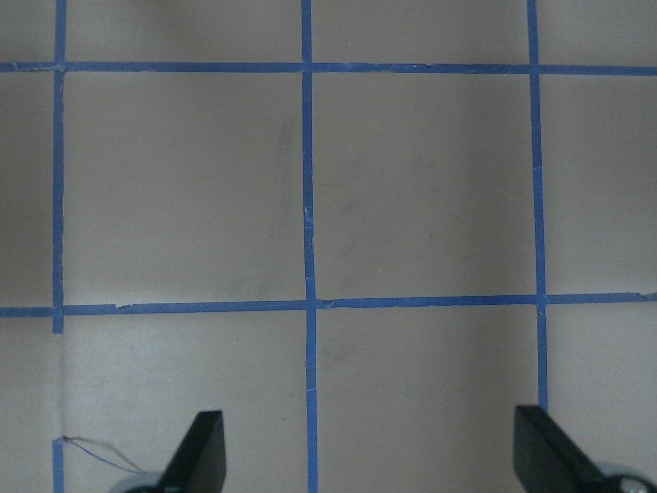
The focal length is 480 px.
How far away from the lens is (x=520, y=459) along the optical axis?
140mm

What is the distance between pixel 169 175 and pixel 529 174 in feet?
1.20

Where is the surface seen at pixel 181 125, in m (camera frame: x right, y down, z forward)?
(-0.148, -0.120, 0.473)

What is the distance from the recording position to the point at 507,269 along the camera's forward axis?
1.618 ft

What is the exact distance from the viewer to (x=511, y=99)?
49.6 cm

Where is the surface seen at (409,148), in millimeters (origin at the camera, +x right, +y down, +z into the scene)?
(80, -100, 488)

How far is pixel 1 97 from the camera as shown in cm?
46.3

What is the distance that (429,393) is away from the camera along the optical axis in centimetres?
48.6

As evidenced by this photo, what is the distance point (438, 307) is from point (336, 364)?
0.391 feet

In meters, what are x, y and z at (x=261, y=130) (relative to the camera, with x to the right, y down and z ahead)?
(-0.070, -0.116, 0.479)

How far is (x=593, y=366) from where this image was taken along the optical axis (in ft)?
1.64

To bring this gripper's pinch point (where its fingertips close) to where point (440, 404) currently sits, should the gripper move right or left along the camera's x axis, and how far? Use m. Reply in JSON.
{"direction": "right", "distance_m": 0.100}

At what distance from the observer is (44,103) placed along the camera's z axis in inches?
18.32

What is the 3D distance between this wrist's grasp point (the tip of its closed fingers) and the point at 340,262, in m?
0.32

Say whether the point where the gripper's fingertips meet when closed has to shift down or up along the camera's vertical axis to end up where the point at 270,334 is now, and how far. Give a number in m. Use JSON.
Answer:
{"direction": "down", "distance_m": 0.030}

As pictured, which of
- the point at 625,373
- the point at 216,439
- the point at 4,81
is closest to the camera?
the point at 216,439

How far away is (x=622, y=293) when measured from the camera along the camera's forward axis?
0.50 metres

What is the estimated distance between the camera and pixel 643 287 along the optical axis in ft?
1.65

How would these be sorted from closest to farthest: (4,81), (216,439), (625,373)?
(216,439) → (4,81) → (625,373)

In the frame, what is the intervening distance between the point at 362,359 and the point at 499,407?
15.0 cm

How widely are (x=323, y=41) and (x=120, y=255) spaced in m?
0.29

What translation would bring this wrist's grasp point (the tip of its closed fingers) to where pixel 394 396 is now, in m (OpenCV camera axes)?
(0.053, 0.095, 0.323)

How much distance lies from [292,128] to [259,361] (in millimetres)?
235

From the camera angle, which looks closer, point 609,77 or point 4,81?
point 4,81

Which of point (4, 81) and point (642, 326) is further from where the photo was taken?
point (642, 326)

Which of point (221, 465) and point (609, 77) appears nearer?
point (221, 465)

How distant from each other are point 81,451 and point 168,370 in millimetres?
114
